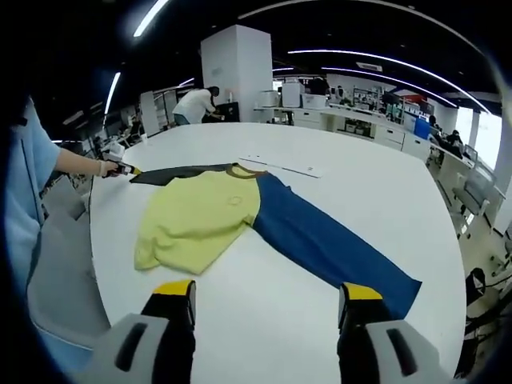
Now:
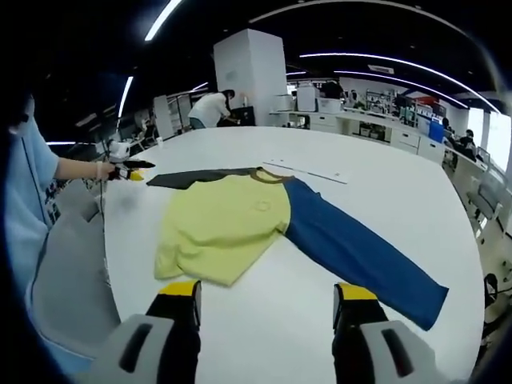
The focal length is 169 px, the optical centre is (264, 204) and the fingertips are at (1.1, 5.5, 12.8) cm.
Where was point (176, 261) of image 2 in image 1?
[153, 252]
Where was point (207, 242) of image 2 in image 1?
[181, 235]
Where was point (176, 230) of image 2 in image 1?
[154, 224]
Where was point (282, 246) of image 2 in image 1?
[249, 237]
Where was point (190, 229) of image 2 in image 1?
[168, 223]
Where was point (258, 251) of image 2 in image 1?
[226, 242]
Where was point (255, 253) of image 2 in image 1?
[224, 244]
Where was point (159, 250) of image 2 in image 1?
[138, 243]
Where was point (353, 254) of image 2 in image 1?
[319, 246]
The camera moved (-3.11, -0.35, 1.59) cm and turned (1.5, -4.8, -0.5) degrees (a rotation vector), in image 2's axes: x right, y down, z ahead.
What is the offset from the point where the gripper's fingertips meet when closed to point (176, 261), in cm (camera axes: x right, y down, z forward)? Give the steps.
Match in image 1: (153, 252)
Lens distortion: too large to triangulate
Estimated depth ~ 24.2 cm
Right of the camera ~ -14.7 cm
Down from the camera ~ 9.3 cm
Offset = (right, down, depth) - fingertips = (-14.7, 9.3, 24.2) - (1.1, 5.5, 12.8) = (-15.8, 3.8, 11.4) cm
Is that point where the fingertips would close? no
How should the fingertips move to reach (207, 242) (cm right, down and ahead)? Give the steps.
Match in image 1: (181, 235)
Lens distortion: too large to triangulate
Estimated depth ~ 27.0 cm
Right of the camera ~ -9.7 cm
Down from the camera ~ 6.4 cm
Offset = (right, down, depth) - fingertips = (-9.7, 6.4, 27.0) - (1.1, 5.5, 12.8) = (-10.8, 0.9, 14.2) cm
Is that point where the fingertips would close? no
